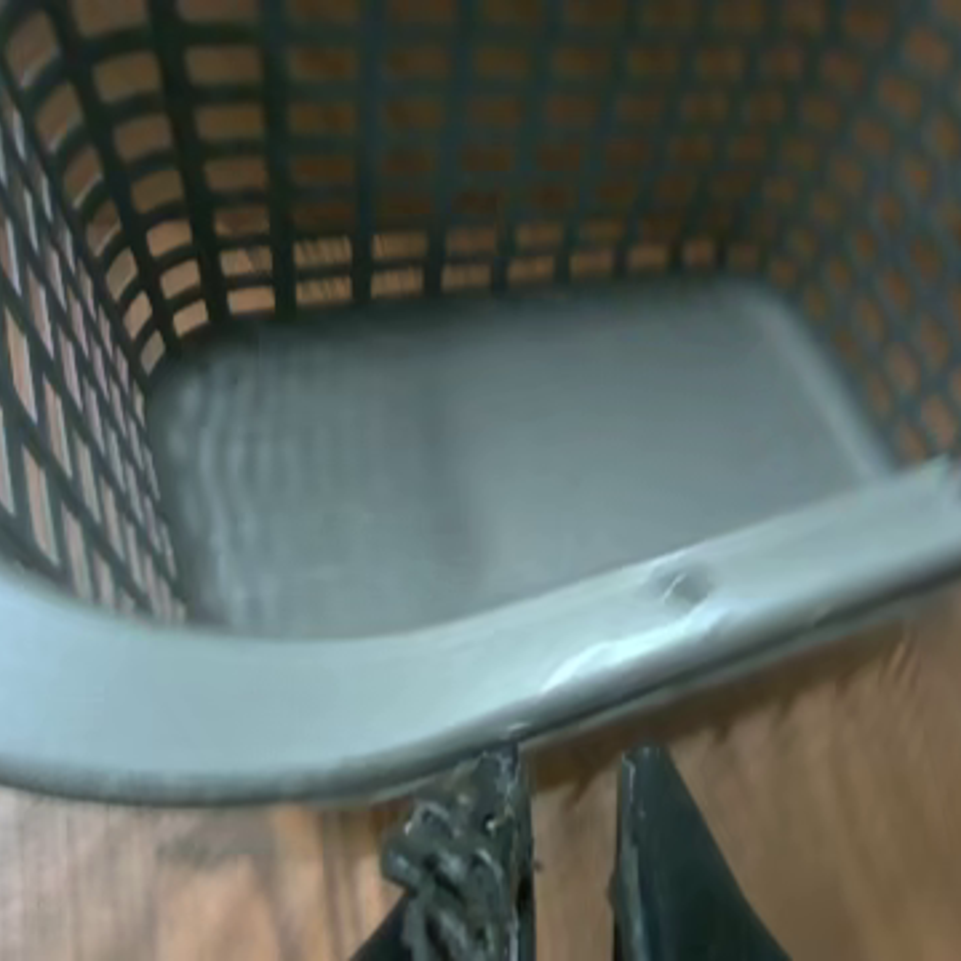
Query: The basket @ (492,348) on the left side of the tool? Return a boolean.
Result: true
Query: How much more forward travel do the fingers need to be level with the basket @ (492,348)? No need to be exact.
Result: About 36 cm along the axis.
